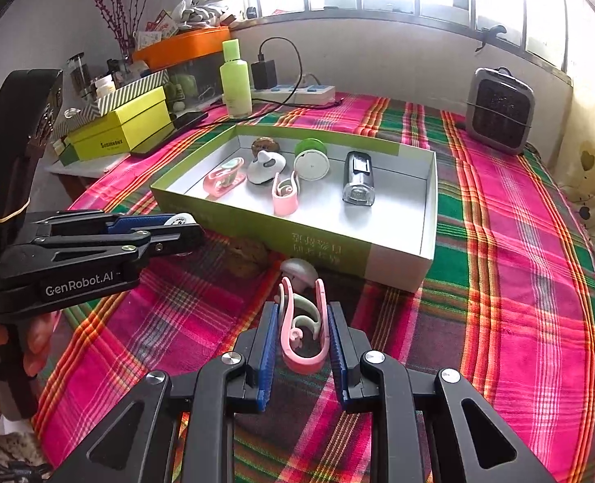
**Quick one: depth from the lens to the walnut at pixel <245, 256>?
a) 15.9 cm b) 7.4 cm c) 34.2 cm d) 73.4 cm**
a

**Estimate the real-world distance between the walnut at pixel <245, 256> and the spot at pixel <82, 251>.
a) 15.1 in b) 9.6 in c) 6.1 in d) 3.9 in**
d

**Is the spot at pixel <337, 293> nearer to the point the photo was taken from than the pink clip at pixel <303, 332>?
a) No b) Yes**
a

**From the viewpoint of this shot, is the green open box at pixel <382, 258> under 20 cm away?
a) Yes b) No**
a

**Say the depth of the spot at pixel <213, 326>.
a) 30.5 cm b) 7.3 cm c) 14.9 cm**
c

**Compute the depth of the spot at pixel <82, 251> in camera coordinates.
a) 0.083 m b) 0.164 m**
a

